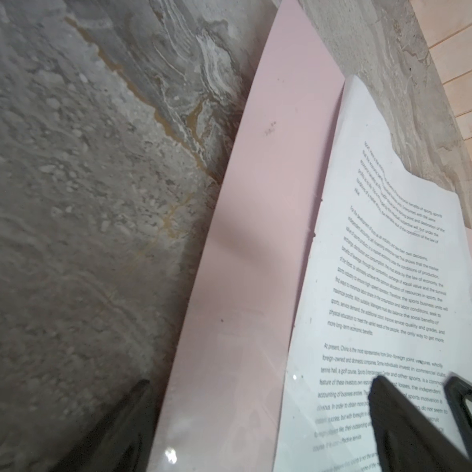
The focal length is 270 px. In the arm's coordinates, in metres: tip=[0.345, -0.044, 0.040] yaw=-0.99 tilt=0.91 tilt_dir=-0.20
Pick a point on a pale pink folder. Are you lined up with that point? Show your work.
Pale pink folder: at (219, 417)
Spot straight below the gripper: (219, 375)
Offset right in the image ≈ 0.000 m
Offset up in the image ≈ -0.016 m
Image right, in the arm's axes = (cos(yaw), sin(yaw)) = (cos(-0.99), sin(-0.99)) = (0.549, -0.836)
Image up, in the arm's axes = (-sin(yaw), cos(yaw)) = (0.836, 0.549)
Move = offset right · image right + offset up · image up = 0.000 · (0.549, -0.836) + (-0.016) · (0.836, 0.549) = (-0.013, -0.009) m
Goal = tip + move = (0.345, -0.044) + (-0.013, -0.009) = (0.332, -0.053) m
Distance to move = √((-0.013)² + (-0.009)²) = 0.016 m
Lined up (within 0.02 m)? 0.016 < 0.02, so yes
